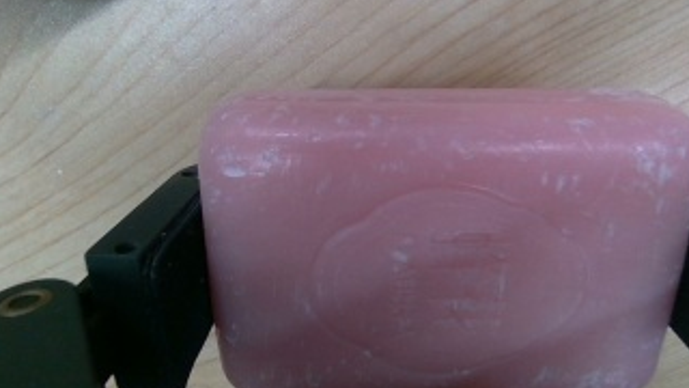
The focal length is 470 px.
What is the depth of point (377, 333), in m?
0.075
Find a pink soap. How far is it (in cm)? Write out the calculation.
Location: (448, 227)
Opposite edges: (207, 245), (685, 245)
Size in pixels = 685 - 207 = 478 px
True size ≈ 7.4 cm
Depth = focal length * true size / size in pixels = 470 * 7.4 / 478 = 7.3 cm
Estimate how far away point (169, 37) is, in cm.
10.4
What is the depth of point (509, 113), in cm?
6.6
